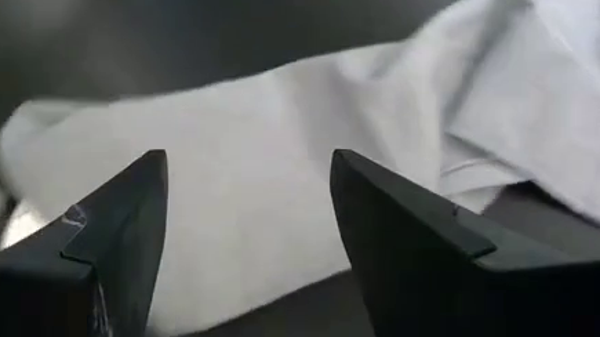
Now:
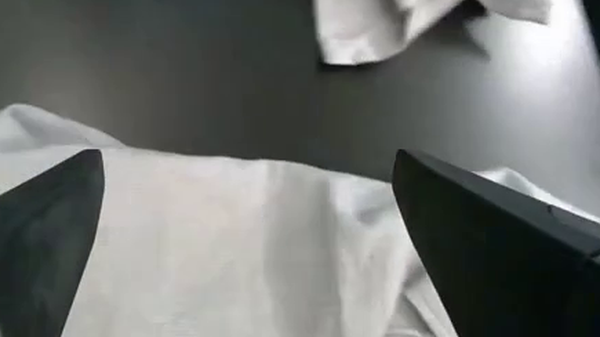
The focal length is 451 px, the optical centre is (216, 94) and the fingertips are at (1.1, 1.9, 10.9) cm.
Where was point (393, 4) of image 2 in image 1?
out of view
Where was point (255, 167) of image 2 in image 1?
[264, 80]
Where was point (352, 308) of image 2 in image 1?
[400, 156]
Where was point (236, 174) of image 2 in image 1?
[248, 92]
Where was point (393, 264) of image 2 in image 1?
[422, 102]
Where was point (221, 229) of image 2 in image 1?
[254, 141]
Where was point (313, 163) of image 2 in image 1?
[315, 57]
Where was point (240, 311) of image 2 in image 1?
[302, 202]
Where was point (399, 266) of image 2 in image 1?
[429, 100]
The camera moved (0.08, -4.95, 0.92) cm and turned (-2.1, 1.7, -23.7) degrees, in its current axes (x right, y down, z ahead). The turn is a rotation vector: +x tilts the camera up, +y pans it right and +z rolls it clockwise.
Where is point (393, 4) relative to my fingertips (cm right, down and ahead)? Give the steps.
Same point in image 1: out of view, so can't triangulate
Estimated depth ≈ 30.6 cm
Right of the camera = (x - centre x) · depth / focal length = (393 - 216) · 30.6 / 451 = 12.0 cm
Down from the camera = (y - centre y) · depth / focal length = (4 - 94) · 30.6 / 451 = -6.1 cm
From the fingertips = (right, down, depth) - fingertips = (12.0, -6.1, 30.6) - (1.1, 1.9, 10.9) = (10.9, -8.0, 19.7) cm
Would the fingertips close on that exact spot? no
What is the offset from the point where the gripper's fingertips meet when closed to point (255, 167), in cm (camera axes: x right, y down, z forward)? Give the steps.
Same point in image 1: (264, 80)
Lens distortion: small
With the camera's turn undone = (264, 80) rotated by (2.1, -1.7, 23.7) degrees = (256, 82)
Parallax in y = 82 - 167 = -85 px
Pixels from centre = 82 - 94 = -12 px
Depth = (focal length · move down - pixels from centre · move ahead) / parallax = (451 · (-4.95) - (-12) · 0.92) / (-85) = (-2232.45 - (-11.04)) / (-85) = -2221.41 / (-85) = 26.1 cm
Right of the camera = (x - centre x) · depth / focal length = (255 - 216) · 26.1 / 451 = 2.3 cm
Down from the camera = (y - centre y) · depth / focal length = (167 - 94) · 26.1 / 451 = 4.2 cm
From the fingertips = (right, down, depth) - fingertips = (2.3, 4.2, 26.1) - (1.1, 1.9, 10.9) = (1.2, 2.3, 15.2) cm
Would the fingertips close on that exact spot? no
